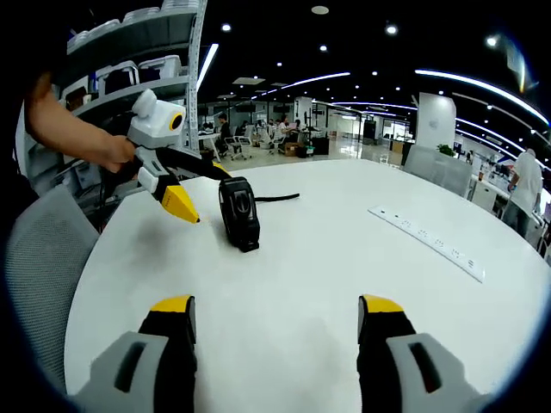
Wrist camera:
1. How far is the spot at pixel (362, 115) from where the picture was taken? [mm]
Approximately 5319 mm.
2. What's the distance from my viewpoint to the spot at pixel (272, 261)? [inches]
Approximately 9.1 in.
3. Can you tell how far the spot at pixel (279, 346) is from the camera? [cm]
Approximately 13.0 cm.
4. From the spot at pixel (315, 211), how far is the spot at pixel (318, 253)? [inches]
Approximately 5.0 in.
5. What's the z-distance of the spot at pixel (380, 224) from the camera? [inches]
Approximately 12.1 in.
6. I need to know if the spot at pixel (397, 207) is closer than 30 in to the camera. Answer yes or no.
Yes.
